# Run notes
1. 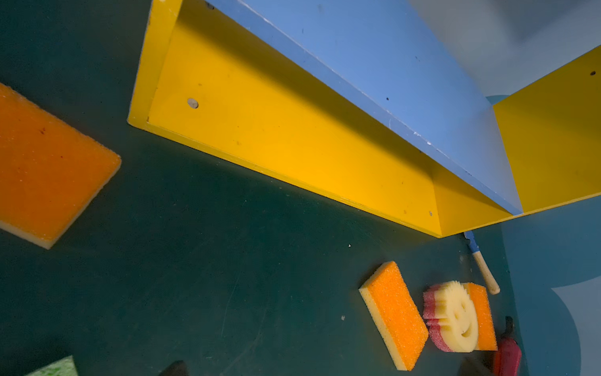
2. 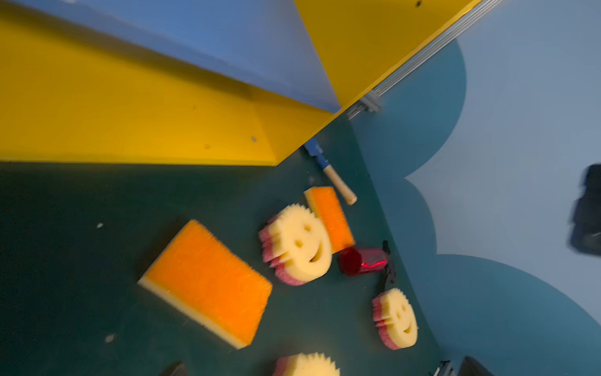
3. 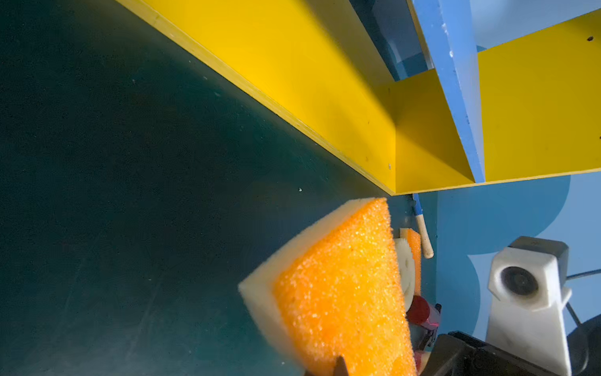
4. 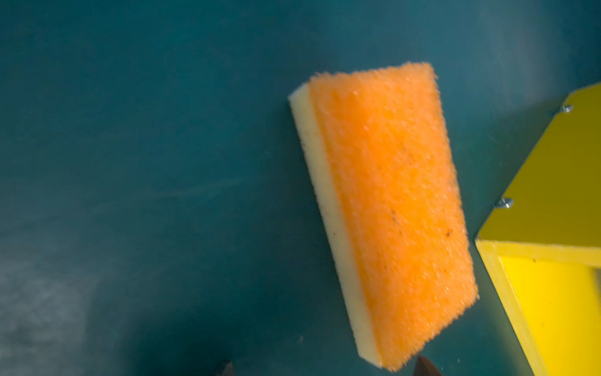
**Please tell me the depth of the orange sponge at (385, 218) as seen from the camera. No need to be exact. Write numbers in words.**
Four inches

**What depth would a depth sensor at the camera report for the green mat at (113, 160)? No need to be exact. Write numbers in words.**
Four inches

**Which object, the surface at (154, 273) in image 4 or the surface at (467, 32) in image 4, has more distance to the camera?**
The surface at (467, 32) in image 4

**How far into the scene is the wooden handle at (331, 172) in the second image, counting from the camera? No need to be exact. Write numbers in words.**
Twenty-one inches

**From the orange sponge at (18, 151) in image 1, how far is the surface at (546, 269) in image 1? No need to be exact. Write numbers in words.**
Thirty-nine inches

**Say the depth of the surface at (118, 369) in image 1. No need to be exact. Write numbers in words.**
Seven inches

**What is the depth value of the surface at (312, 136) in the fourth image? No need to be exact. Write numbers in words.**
Four inches

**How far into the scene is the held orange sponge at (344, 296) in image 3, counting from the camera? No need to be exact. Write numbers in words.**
Four inches

